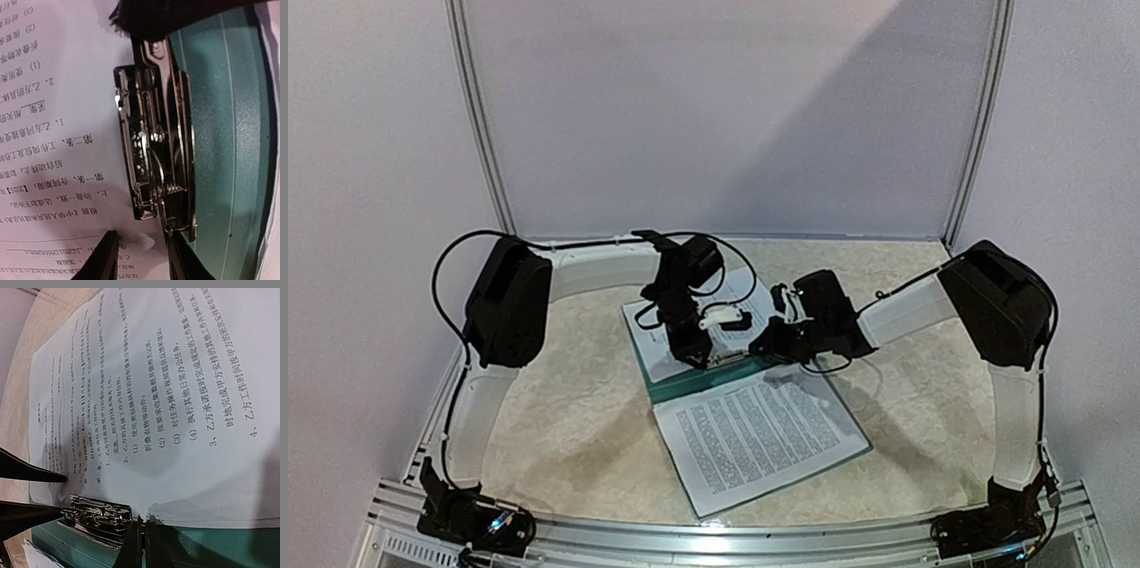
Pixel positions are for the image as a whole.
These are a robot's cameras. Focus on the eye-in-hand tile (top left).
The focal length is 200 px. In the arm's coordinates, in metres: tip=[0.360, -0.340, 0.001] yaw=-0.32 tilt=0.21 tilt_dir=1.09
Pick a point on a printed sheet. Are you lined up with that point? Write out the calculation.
Printed sheet: pixel (33, 116)
Going straight down, the gripper lands at: (143, 235)
Error right in the image: about -0.050 m
Error up in the image: about 0.063 m
Image right, in the arm's axes = (cos(yaw), sin(yaw)) = (cos(-0.32), sin(-0.32)) = (0.949, -0.315)
Image up, in the arm's axes = (-sin(yaw), cos(yaw)) = (0.315, 0.949)
Move = error right * image right + error up * image up = -0.050 * (0.949, -0.315) + 0.063 * (0.315, 0.949) = (-0.028, 0.076) m
Goal = tip + move = (0.360, -0.340) + (-0.028, 0.076) = (0.332, -0.264) m
Distance to move = sqrt((-0.028)^2 + 0.076^2) = 0.081 m
Lined up (within 0.02 m)? 0.081 >= 0.02, so no
